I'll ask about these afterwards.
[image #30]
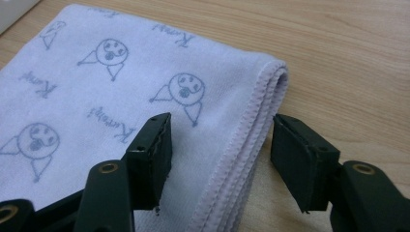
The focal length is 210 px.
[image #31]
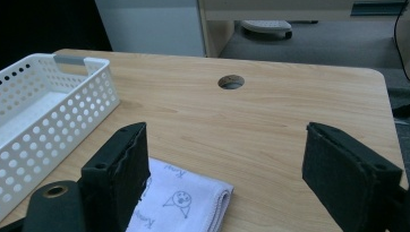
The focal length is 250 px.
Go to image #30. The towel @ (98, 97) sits 111 mm from the camera.
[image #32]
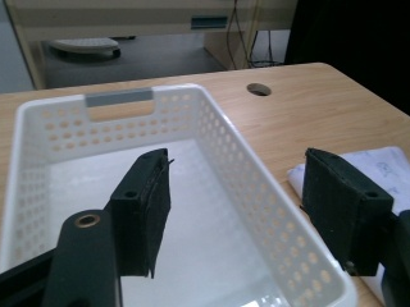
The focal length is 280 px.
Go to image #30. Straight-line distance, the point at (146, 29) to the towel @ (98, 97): 48 mm.
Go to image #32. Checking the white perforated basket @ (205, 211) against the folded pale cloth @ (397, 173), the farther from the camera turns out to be the folded pale cloth.
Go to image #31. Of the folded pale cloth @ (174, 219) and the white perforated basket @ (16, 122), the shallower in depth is the folded pale cloth.
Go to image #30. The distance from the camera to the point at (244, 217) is 100 mm.
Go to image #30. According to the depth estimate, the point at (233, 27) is 162 mm from the camera.
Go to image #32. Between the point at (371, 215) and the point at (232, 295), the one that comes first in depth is the point at (371, 215).
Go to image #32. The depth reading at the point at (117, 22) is 1316 mm.
